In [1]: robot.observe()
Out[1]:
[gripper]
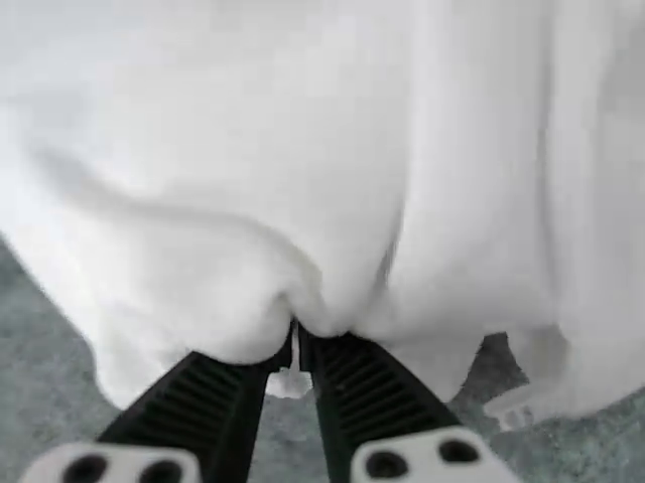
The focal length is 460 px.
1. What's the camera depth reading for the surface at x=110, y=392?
127 millimetres
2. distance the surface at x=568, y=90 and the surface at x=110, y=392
138 millimetres
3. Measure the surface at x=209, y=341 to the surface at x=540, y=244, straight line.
81 millimetres
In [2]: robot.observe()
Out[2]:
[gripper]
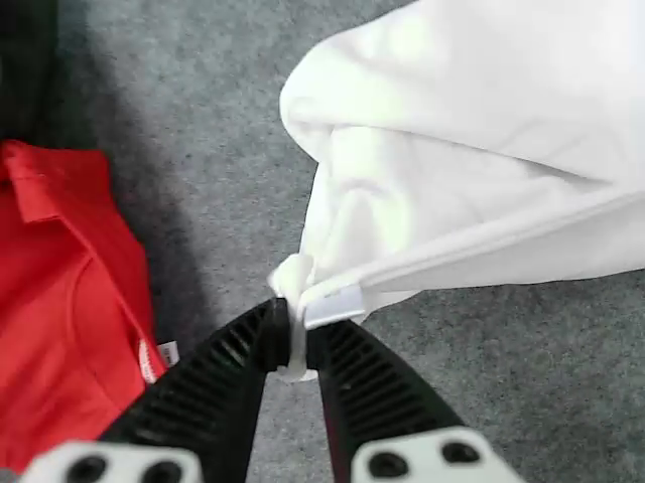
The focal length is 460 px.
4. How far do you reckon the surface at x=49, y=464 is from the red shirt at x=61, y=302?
157 millimetres
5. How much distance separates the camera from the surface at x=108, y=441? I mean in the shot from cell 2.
79 millimetres
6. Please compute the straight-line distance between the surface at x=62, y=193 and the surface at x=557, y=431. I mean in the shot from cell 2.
265 millimetres
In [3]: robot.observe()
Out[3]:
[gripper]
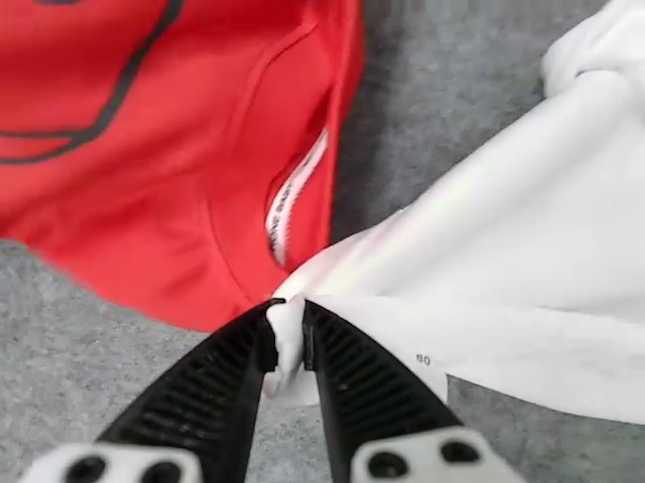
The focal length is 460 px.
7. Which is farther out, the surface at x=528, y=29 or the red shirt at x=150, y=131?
the surface at x=528, y=29
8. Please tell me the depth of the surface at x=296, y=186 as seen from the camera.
175 millimetres
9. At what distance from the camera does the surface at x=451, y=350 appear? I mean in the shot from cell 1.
122 millimetres
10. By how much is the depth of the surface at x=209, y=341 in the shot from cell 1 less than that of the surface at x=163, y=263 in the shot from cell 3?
69 millimetres
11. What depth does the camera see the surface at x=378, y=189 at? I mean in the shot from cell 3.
190 millimetres
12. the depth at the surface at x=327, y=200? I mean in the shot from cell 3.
169 millimetres
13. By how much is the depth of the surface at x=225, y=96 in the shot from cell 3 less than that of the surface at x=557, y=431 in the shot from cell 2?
97 millimetres
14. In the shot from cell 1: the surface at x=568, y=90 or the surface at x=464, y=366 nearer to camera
the surface at x=568, y=90
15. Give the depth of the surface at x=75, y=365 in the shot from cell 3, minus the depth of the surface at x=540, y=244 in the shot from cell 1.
98 millimetres
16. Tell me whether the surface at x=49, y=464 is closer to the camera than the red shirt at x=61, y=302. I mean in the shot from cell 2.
yes
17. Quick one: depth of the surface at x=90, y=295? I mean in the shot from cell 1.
117 millimetres
